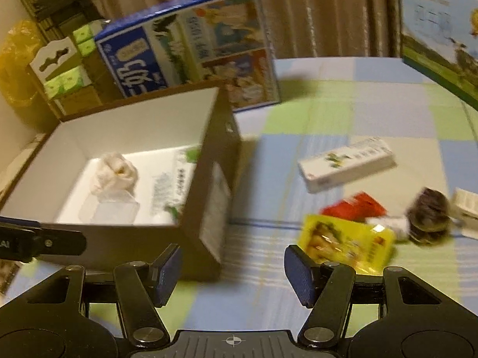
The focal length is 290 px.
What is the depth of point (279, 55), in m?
1.530
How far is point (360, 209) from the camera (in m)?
0.307
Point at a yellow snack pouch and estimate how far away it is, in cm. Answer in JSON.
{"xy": [347, 243], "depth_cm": 29.1}
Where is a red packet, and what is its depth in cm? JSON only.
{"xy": [355, 208], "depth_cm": 30.9}
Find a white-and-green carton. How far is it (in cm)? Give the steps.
Pixel: (347, 165)
Edges: (341, 146), (353, 181)
Span in the image = sqrt((353 - 341)^2 + (181 - 146)^2) = 37 px
True span: about 4.9 cm
Distance from the camera = focal length * true span / span in the image = 290 * 4.9 / 37 = 38.4 cm
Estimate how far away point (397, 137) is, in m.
0.393
